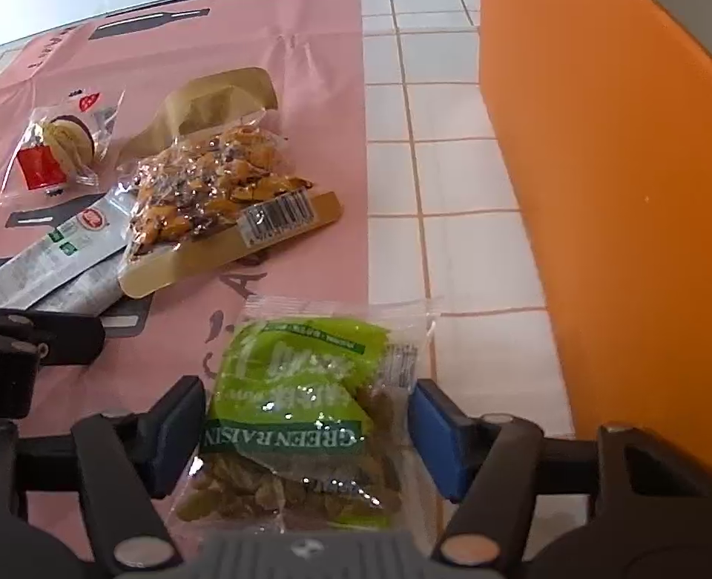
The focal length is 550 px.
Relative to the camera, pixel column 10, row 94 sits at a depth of 326 mm.
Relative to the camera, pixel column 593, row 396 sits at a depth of 146 mm.
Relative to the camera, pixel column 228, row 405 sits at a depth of 131 mm.
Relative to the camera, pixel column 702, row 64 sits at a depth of 76 mm.
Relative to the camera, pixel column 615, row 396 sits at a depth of 131 mm.
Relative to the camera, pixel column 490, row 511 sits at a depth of 69 mm.
